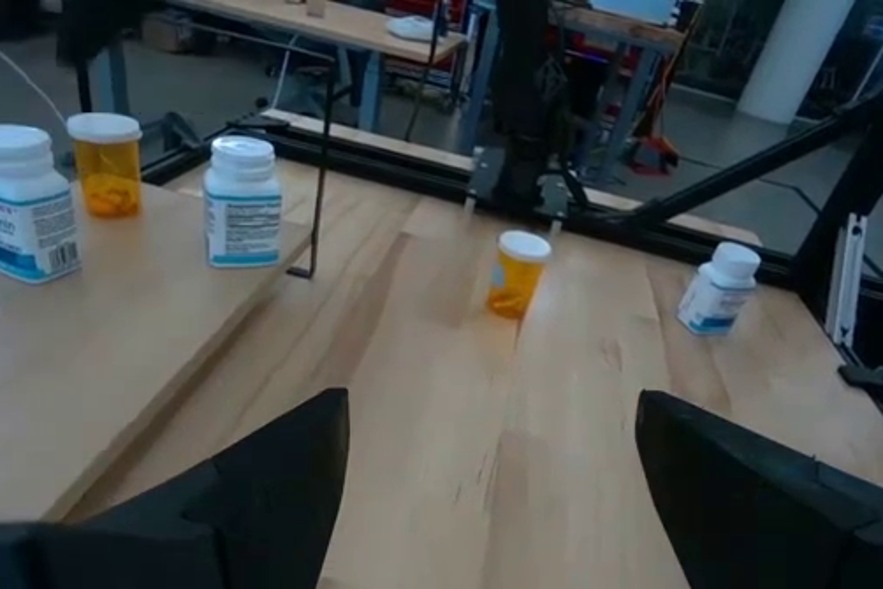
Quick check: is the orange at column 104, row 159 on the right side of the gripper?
No.
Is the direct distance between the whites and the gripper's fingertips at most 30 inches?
Yes.
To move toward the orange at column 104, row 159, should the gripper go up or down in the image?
Up.
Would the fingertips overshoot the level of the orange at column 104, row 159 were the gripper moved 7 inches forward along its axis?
No.
